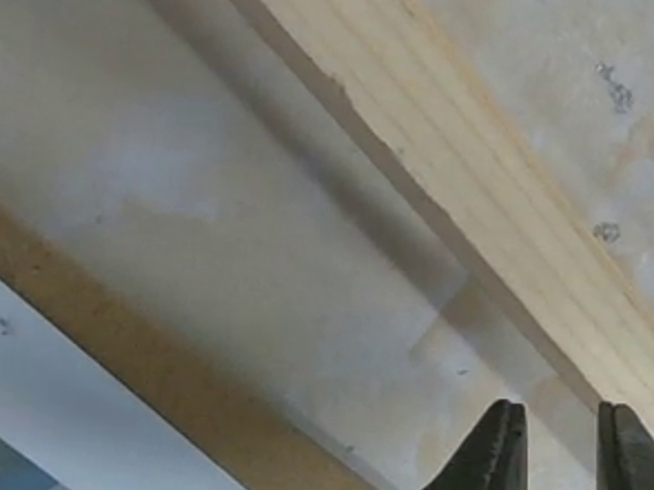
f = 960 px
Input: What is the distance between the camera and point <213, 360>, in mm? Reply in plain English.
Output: Close to 154 millimetres.
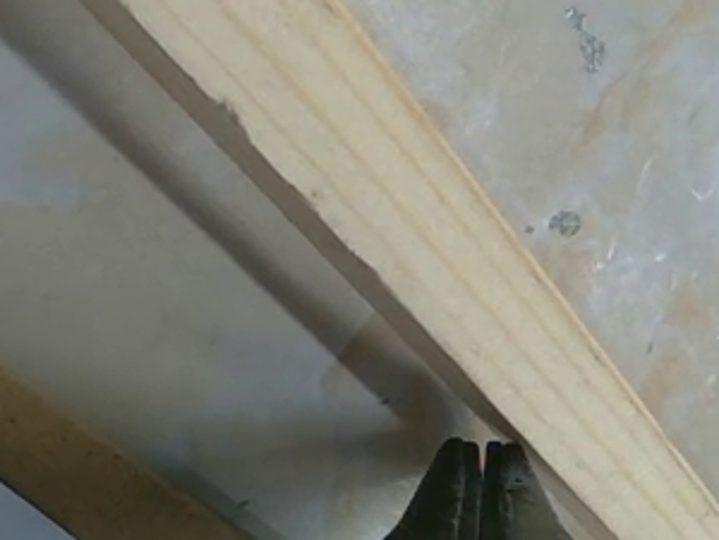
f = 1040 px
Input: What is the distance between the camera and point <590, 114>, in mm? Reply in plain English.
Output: Close to 145 millimetres.
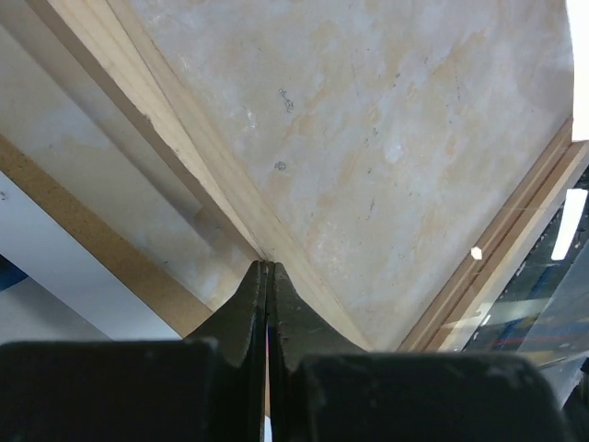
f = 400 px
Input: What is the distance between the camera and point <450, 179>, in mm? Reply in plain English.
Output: Close to 258 millimetres.
